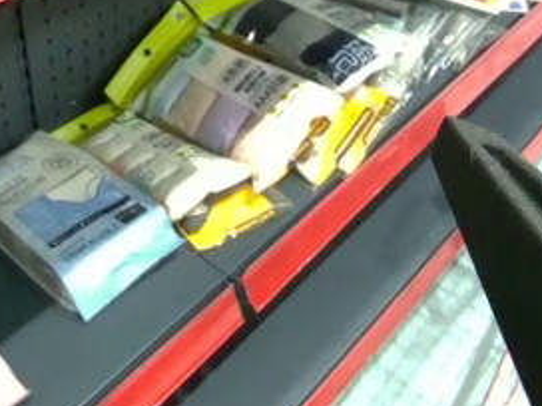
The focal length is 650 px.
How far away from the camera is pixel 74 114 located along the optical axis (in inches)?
30.58

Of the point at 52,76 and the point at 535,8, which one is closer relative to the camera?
the point at 52,76

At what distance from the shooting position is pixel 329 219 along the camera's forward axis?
2.378 ft

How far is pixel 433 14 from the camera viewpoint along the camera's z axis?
88.0 centimetres

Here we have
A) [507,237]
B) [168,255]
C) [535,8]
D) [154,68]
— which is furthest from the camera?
[535,8]

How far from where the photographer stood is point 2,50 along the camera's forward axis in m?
0.657

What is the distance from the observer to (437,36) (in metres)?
0.885

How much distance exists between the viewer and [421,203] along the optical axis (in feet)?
4.168

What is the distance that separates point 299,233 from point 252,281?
8.1 cm

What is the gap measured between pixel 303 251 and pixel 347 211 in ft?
0.261

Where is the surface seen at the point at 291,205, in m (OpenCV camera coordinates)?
(0.018, 0.003, 0.695)

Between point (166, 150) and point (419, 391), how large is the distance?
2.283ft

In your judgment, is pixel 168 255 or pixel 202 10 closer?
pixel 168 255

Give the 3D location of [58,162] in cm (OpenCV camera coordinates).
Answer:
(-21.9, -4.1, 64.9)

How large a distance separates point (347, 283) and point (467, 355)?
26.7cm

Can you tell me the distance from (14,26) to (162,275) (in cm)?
31.1

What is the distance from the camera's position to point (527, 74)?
61.75 inches

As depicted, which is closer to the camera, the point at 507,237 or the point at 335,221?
the point at 507,237

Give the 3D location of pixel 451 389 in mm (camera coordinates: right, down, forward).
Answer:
(285, 305, 1178)

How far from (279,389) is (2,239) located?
51.4 cm

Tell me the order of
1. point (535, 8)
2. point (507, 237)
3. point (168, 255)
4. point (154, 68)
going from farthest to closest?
point (535, 8)
point (154, 68)
point (168, 255)
point (507, 237)

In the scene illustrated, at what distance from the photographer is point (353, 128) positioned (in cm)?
72.6

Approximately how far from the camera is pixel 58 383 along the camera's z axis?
525 millimetres
